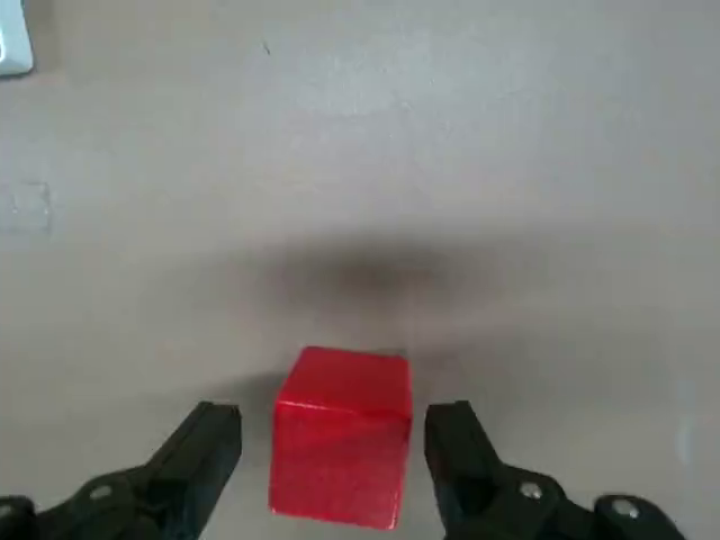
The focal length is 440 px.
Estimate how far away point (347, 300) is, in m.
0.19
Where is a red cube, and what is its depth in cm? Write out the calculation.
Pixel: (343, 405)
Edges: (273, 428), (407, 444)
Apparent size = sqrt((407 - 273)**2 + (444 - 428)**2) = 135 px
True size ~ 4.5 cm
Distance = focal length * true size / apparent size = 440 * 4.5 / 135 = 14.7 cm
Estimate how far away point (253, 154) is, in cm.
18.2
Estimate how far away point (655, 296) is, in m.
0.18
